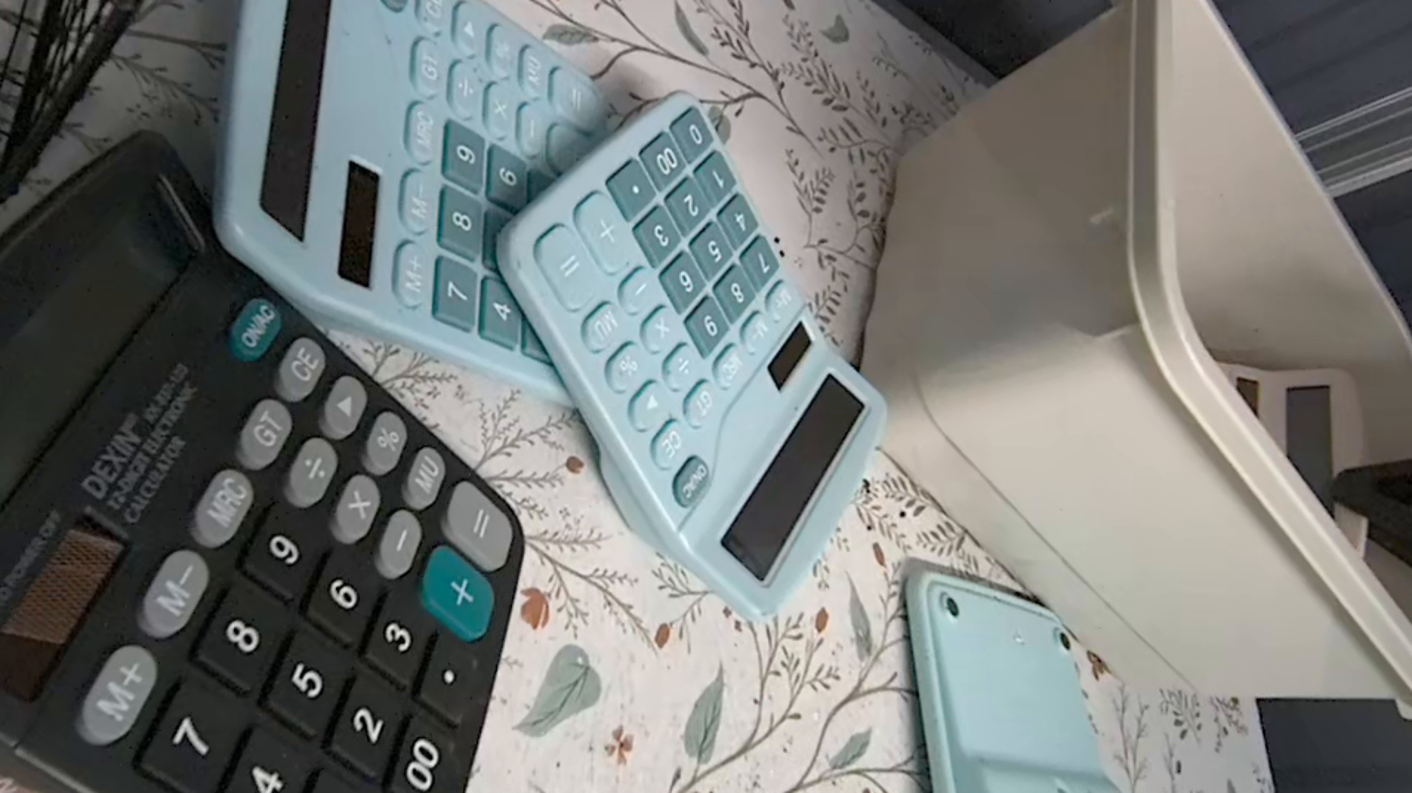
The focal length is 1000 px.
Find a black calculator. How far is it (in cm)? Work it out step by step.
Pixel: (173, 531)
Endpoints: (19, 782), (394, 401)
Size in pixels = √((394 - 19)² + (782 - 401)²) = 535 px
Real size ≈ 11.9 cm
Depth = focal length · real size / size in pixels = 1000 · 11.9 / 535 = 22.2 cm
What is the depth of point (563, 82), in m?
0.344
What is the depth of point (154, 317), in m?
0.219
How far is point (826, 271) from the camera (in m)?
0.449
